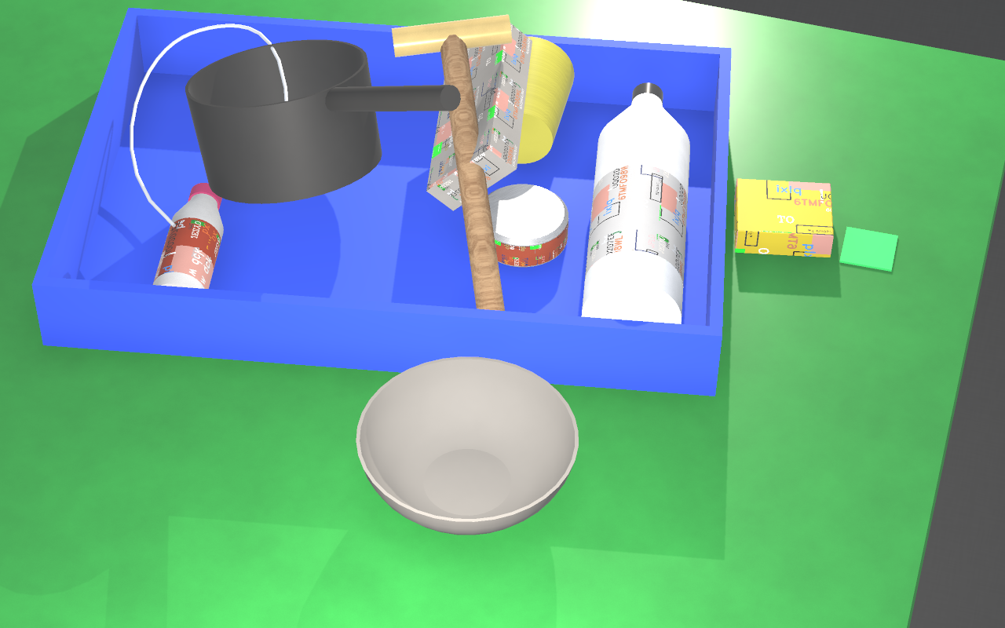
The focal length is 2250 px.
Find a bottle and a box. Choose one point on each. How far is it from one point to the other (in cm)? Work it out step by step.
Bottle: at (192, 242), depth: about 203.3 cm
Box: at (783, 217), depth: about 210.1 cm
Gap across the image: about 54.3 cm
Depth gap = 210.1 - 203.3 = 6.8 cm
Straight-line distance = sqrt(gap across the image^2 + depth gap^2) = sqrt(54.3^2 + 6.8^2) = 54.7 cm
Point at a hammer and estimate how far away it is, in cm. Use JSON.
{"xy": [465, 134], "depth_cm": 205.6}
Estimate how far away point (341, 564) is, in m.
1.84
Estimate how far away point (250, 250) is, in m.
2.10
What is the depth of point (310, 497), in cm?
188.7
